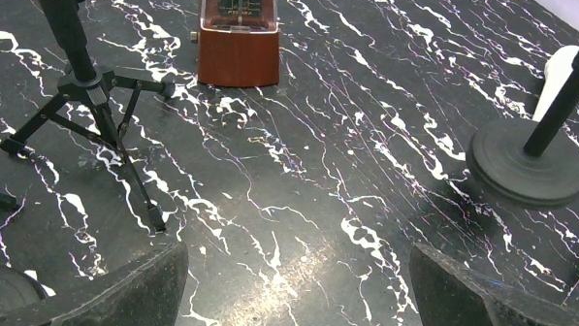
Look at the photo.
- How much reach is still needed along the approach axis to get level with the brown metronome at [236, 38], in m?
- Looks like 0.297 m.
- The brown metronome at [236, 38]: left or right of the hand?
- Left!
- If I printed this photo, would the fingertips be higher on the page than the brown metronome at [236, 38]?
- No.
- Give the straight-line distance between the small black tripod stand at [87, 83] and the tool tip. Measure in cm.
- About 23.3 cm.
